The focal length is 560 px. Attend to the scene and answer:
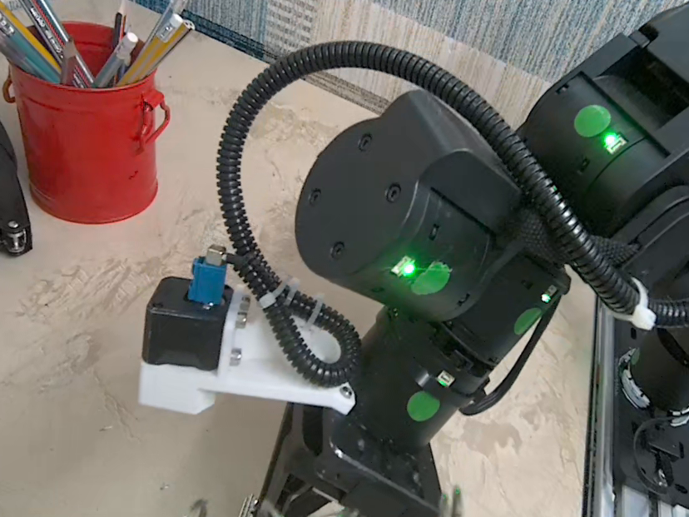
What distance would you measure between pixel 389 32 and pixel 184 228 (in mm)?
372

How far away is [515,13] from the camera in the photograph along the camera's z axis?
2.076 ft

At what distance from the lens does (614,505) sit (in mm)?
392

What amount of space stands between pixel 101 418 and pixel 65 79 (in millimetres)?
223

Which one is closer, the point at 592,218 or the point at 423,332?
the point at 592,218

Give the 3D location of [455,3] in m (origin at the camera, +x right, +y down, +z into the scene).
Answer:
(0.136, -0.289, 0.657)

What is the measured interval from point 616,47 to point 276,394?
0.20 m

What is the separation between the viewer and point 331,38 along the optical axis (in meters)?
0.76

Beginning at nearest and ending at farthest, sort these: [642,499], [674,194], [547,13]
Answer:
[674,194]
[642,499]
[547,13]

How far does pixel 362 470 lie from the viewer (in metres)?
0.24

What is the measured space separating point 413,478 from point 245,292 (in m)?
0.11

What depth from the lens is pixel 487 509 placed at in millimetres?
377

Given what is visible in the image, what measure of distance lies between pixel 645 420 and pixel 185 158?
47.5 cm

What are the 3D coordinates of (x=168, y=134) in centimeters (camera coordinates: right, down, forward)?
(-16.7, -11.6, 59.8)

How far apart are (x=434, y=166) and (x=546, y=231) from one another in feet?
0.17

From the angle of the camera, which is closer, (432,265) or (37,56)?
(432,265)

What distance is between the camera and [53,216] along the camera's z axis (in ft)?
1.62

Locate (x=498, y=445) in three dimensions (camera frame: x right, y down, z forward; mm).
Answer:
(117, 132, 411)

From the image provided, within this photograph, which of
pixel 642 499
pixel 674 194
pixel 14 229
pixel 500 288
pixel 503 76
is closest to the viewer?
pixel 674 194

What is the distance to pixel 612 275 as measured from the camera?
186 millimetres

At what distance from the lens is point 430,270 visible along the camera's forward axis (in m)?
0.19

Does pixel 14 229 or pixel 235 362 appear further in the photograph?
pixel 14 229

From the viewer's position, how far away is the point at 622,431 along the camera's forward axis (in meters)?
0.42
